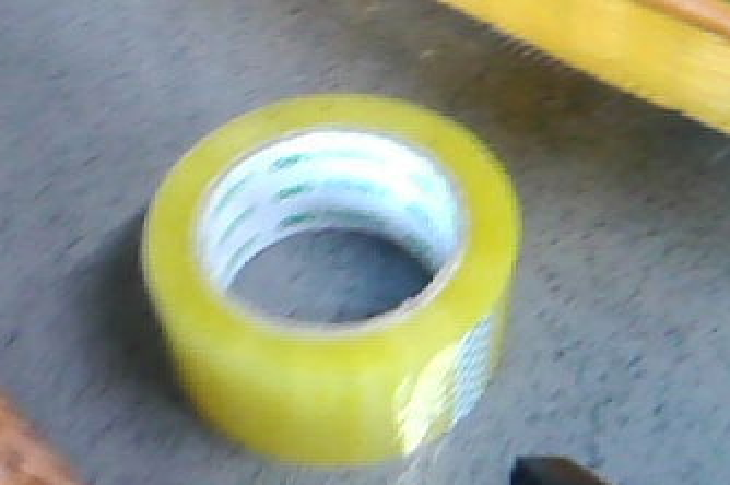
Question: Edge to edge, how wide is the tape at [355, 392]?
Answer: Close to 10.6 centimetres.

